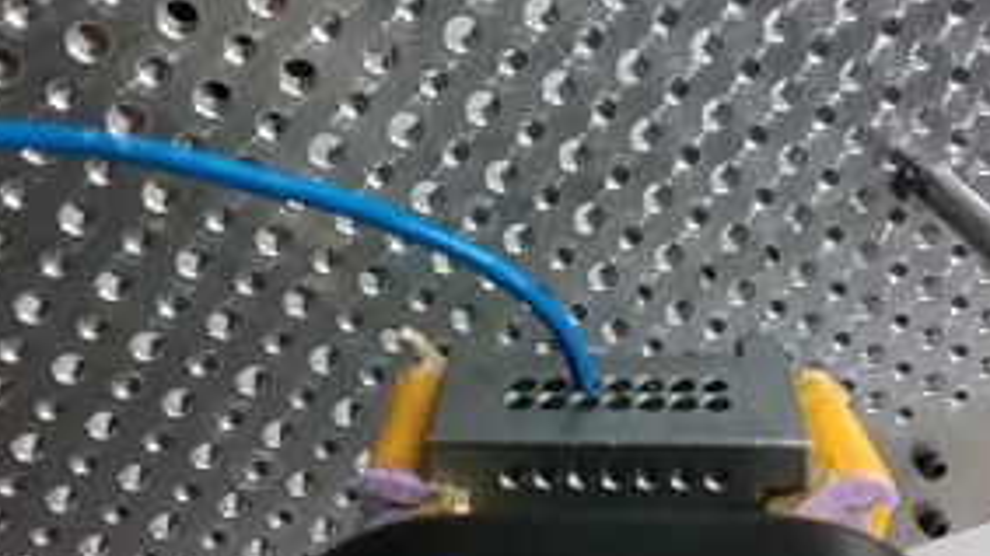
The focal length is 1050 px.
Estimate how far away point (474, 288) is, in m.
0.29
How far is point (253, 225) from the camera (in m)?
0.27
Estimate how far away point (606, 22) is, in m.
0.26
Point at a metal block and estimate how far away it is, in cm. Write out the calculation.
Pixel: (687, 438)
Edge pixels: (432, 433), (802, 433)
Span in the image = 802 - 432 = 370 px
Actual span ≈ 3.9 cm
Distance = focal length * actual span / span in the image = 1050 * 3.9 / 370 = 11.1 cm
